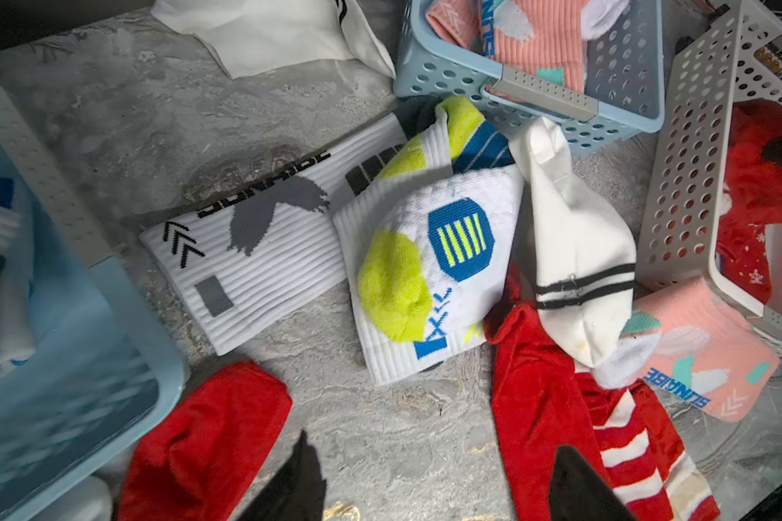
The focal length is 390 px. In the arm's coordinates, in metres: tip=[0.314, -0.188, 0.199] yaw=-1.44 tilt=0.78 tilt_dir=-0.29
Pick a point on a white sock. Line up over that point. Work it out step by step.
White sock: pixel (268, 9)
Where the gripper would land: (334, 392)
Gap right in the picture ≈ -0.061 m
Gap up in the picture ≈ 0.251 m
Picture right, in the arm's axes = (cos(yaw), sin(yaw)) = (cos(-1.44), sin(-1.44)) = (0.130, -0.991)
Picture up, in the arm's axes = (-sin(yaw), cos(yaw)) = (0.991, 0.130)
Move = gap right × picture right + gap up × picture up = -0.061 × (0.130, -0.991) + 0.251 × (0.991, 0.130) = (0.241, 0.093) m
Target = tip + move = (0.314, -0.188) + (0.241, 0.093) = (0.555, -0.095) m
Distance to move = √(0.241² + 0.093²) = 0.258 m
Lined up already (within 0.02 m)? 0.258 ≥ 0.02, so no
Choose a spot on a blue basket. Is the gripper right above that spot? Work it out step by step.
Blue basket: pixel (43, 424)
Where the gripper would land: (334, 392)
Gap right in the picture ≈ -0.148 m
Gap up in the picture ≈ -0.009 m
Picture right, in the arm's axes = (cos(yaw), sin(yaw)) = (cos(-1.44), sin(-1.44)) = (0.130, -0.991)
Picture up, in the arm's axes = (-sin(yaw), cos(yaw)) = (0.991, 0.130)
Move = gap right × picture right + gap up × picture up = -0.148 × (0.130, -0.991) + (-0.009) × (0.991, 0.130) = (-0.028, 0.145) m
Target = tip + move = (0.314, -0.188) + (-0.028, 0.145) = (0.286, -0.043) m
Distance to move = √((-0.028)² + 0.145²) = 0.148 m
Lined up (within 0.02 m)? 0.148 ≥ 0.02, so no
